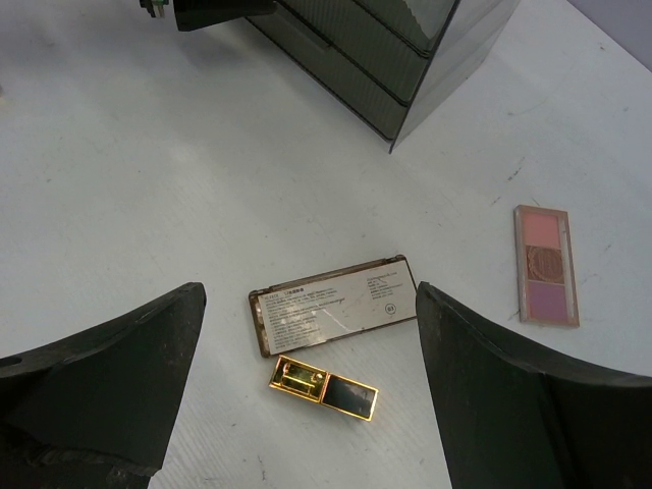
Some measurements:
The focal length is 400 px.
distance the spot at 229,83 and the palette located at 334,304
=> 9.2in.
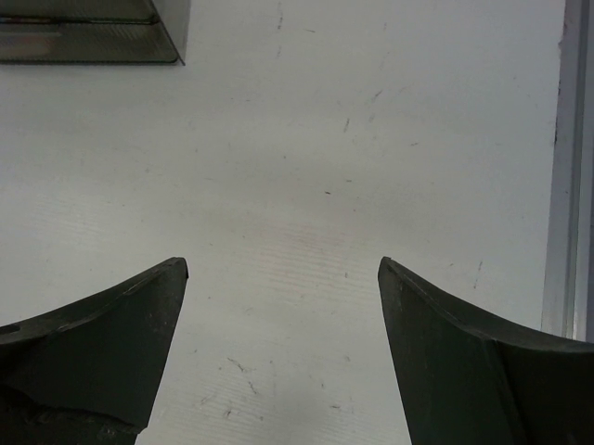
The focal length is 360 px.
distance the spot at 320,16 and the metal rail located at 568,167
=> 10.9in.
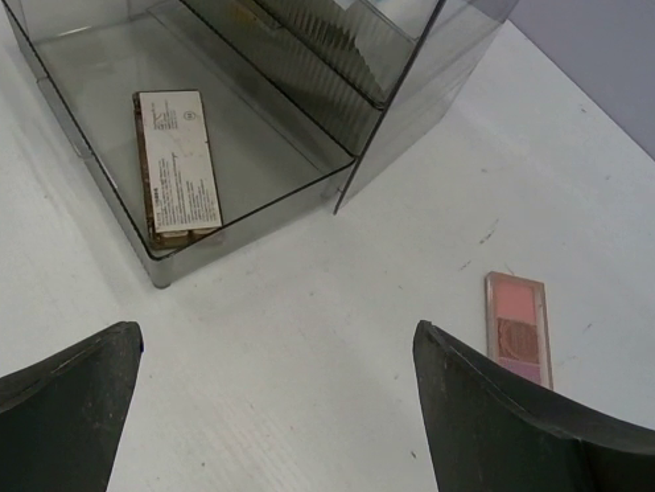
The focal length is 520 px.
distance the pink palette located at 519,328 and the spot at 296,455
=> 7.6in.
